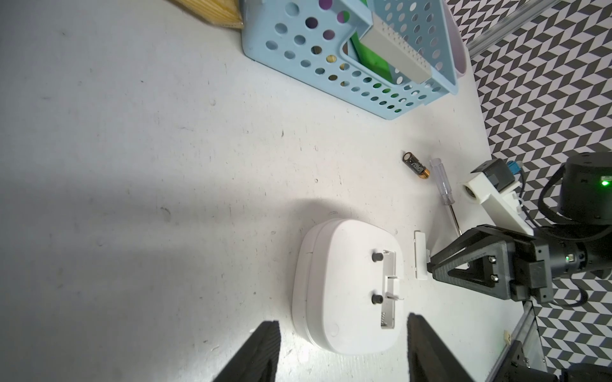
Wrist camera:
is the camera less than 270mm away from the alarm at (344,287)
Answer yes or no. yes
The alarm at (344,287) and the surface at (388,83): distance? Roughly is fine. 184mm
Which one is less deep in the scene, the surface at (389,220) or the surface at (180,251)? the surface at (180,251)
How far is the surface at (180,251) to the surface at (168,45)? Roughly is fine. 126mm
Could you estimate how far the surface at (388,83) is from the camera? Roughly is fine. 212mm
